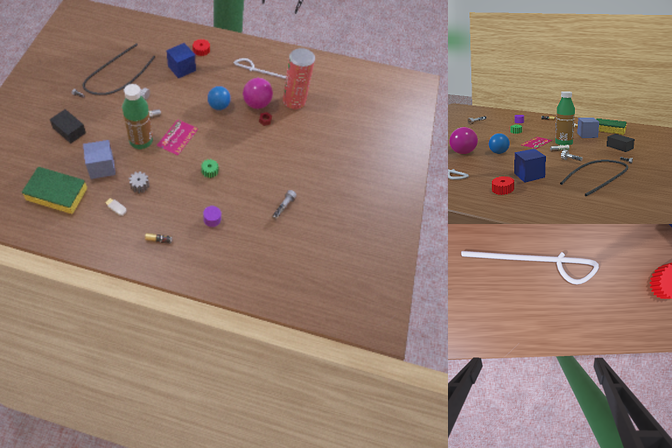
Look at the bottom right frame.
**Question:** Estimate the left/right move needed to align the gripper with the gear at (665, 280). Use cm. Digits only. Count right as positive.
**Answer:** 14.4

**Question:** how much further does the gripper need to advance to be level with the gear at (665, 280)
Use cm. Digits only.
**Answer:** 12.5

